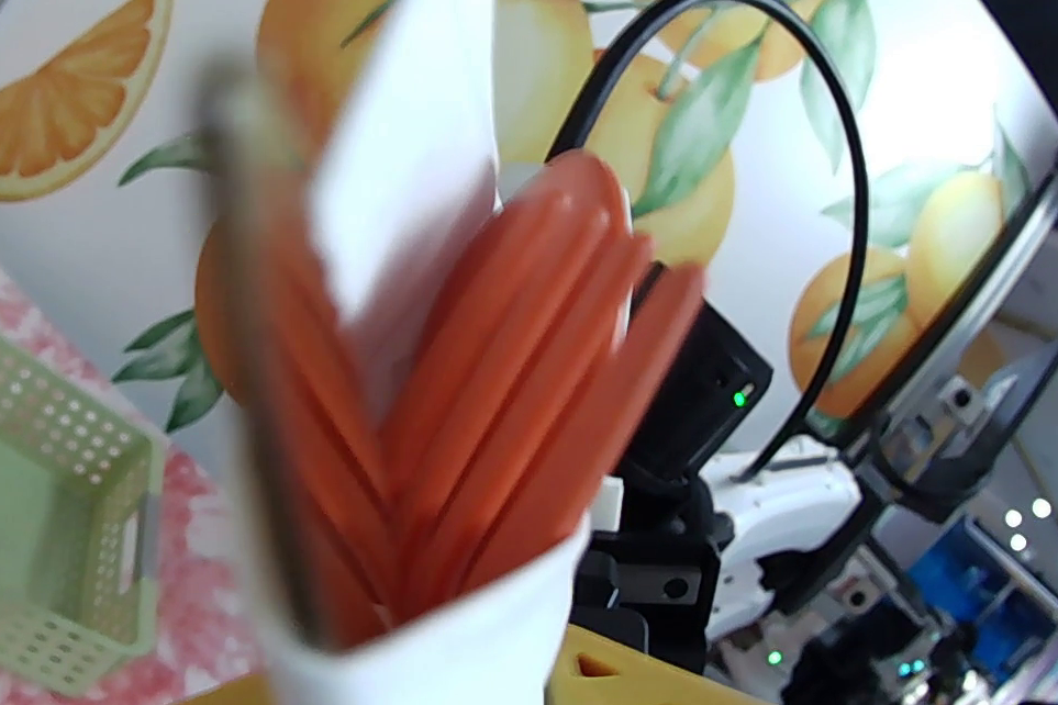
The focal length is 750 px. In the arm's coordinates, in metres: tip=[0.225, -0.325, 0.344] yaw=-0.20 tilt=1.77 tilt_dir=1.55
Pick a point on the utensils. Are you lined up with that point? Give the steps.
Utensils: at (493, 361)
Going straight down, the gripper lands: below the picture
Offset right in the picture: about -0.021 m
Offset up in the picture: about -0.007 m (measured parallel to the ground, though from here the point appears above the landing spot)
Picture right, in the arm's axes = (cos(yaw), sin(yaw)) = (cos(-0.20), sin(-0.20)) = (0.980, -0.199)
Picture up, in the arm's axes = (-sin(yaw), cos(yaw)) = (0.199, 0.980)
Move = offset right * picture right + offset up * picture up = -0.021 * (0.980, -0.199) + (-0.007) * (0.199, 0.980) = (-0.022, -0.003) m
Goal = tip + move = (0.225, -0.325) + (-0.022, -0.003) = (0.203, -0.328) m
Distance to move = sqrt((-0.022)^2 + (-0.003)^2) = 0.022 m
Lined up (within 0.02 m)? 0.022 >= 0.02, so no
